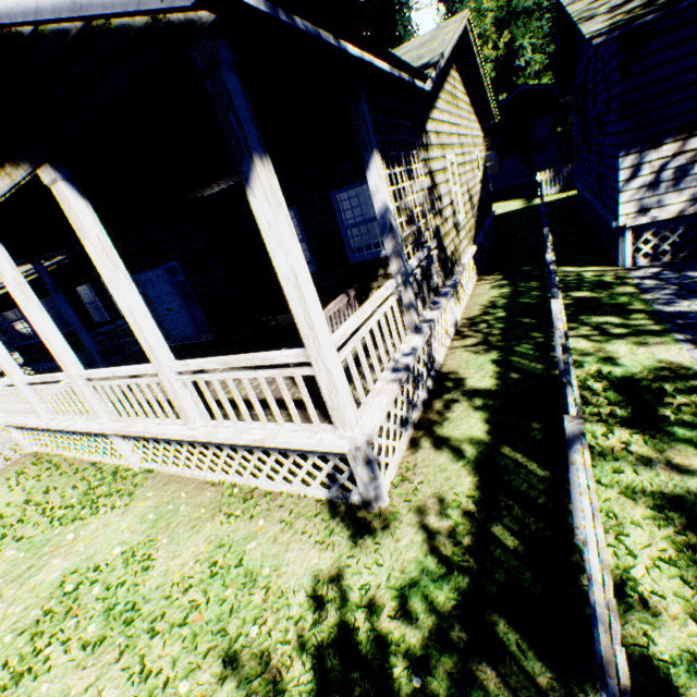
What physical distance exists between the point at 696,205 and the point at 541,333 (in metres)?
4.42

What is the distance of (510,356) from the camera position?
20.2ft

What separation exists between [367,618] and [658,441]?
3.50m

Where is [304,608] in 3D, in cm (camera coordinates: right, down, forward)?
(-41, 241, 323)

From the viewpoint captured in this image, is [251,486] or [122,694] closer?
[122,694]

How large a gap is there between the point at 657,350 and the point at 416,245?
4429 mm

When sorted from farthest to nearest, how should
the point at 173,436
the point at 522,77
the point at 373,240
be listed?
the point at 522,77 > the point at 373,240 > the point at 173,436

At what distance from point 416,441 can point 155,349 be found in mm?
3669

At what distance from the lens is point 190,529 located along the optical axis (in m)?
4.68

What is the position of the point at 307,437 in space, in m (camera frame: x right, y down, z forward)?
(-0.45, 0.98, 3.85)

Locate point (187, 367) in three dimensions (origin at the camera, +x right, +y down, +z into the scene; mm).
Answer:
(-2000, 237, 4340)

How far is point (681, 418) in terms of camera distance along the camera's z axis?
389 centimetres

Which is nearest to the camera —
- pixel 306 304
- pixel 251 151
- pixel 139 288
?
pixel 251 151

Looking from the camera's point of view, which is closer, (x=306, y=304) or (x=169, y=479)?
(x=306, y=304)

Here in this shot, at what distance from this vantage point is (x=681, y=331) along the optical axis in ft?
17.5

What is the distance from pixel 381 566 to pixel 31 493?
24.7 ft

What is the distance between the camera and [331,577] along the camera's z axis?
11.2 ft

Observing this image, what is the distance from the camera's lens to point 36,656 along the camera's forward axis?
3.64 metres

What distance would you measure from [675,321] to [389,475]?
17.4ft

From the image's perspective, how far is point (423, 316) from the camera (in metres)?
6.02

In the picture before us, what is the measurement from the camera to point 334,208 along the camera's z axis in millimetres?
7719

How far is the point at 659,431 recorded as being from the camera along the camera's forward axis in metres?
3.84
